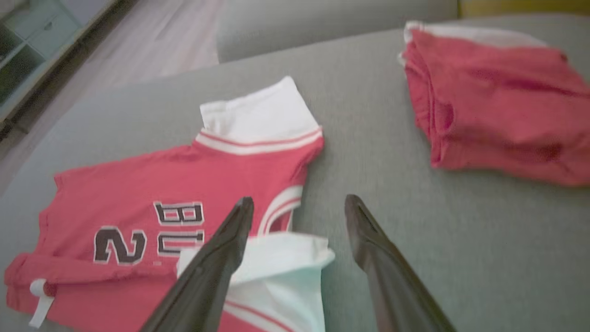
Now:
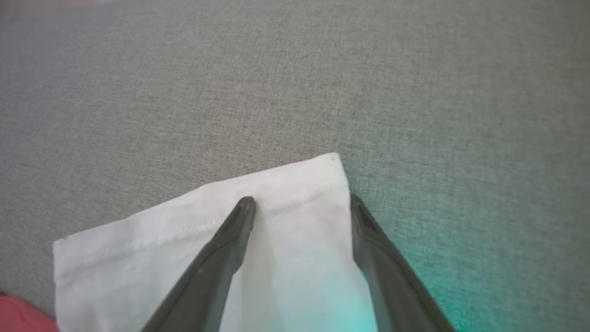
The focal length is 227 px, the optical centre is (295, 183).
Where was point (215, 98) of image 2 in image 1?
[243, 81]
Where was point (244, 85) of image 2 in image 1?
[253, 76]
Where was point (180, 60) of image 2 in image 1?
[228, 76]
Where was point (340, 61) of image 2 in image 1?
[285, 64]
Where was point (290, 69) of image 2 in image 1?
[269, 69]
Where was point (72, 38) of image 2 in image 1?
[173, 81]
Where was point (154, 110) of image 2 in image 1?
[219, 89]
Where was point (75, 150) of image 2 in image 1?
[185, 108]
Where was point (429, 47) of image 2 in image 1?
[313, 55]
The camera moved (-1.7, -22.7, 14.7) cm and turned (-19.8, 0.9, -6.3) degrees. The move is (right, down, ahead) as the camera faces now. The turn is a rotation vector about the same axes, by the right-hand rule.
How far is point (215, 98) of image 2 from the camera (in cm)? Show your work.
In image 1: (243, 81)
Lens distortion: small
Corrected for the turn = (243, 81) rotated by (19.8, -0.9, 6.3) degrees = (244, -44)
Disparity in y = -44 - 98 = -142 px
Pixels from centre = -44 - 183 = -227 px
Depth = (focal length * move down - pixels from centre * move ahead) / disparity = (227 * (-22.7) - (-227) * 14.7) / (-142) = (-5152.9 - (-3336.9)) / (-142) = -1816 / (-142) = 12.8 cm
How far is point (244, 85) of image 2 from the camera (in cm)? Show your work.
In image 1: (253, 76)
Lens distortion: small
Corrected for the turn = (253, 76) rotated by (19.8, -0.9, 6.3) degrees = (257, -51)
Disparity in y = -51 - 85 = -136 px
Pixels from centre = -51 - 183 = -234 px
Depth = (focal length * move down - pixels from centre * move ahead) / disparity = (227 * (-22.7) - (-234) * 14.7) / (-136) = (-5152.9 - (-3439.8)) / (-136) = -1713.1 / (-136) = 12.6 cm
